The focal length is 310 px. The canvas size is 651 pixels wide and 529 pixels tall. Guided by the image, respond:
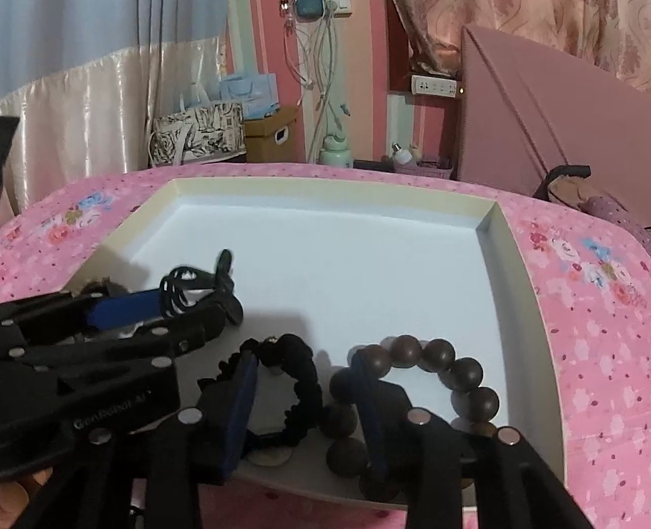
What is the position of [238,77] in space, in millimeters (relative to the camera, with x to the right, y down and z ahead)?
(-276, -633, 885)

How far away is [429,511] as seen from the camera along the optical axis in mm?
44

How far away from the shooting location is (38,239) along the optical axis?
278mm

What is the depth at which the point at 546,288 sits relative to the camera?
0.653 feet

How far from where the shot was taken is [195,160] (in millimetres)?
680

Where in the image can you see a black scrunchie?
[300, 389]

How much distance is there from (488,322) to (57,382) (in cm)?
22.7

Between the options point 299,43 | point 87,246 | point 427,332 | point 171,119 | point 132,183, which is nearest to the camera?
point 427,332

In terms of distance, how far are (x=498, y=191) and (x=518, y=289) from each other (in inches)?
7.59

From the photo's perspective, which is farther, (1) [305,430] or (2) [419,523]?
(1) [305,430]

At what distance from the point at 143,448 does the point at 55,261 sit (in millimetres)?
320

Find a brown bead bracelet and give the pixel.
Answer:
(442, 369)

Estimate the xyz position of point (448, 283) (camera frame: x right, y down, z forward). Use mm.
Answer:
(91, 13, 217)

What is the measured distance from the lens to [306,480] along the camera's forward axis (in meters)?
0.119

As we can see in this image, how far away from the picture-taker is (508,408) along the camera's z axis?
139 millimetres

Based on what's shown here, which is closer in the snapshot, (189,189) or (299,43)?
(189,189)

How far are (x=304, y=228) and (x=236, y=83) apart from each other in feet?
2.840

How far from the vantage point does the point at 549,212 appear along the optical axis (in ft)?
0.964

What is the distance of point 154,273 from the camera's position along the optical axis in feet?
0.766
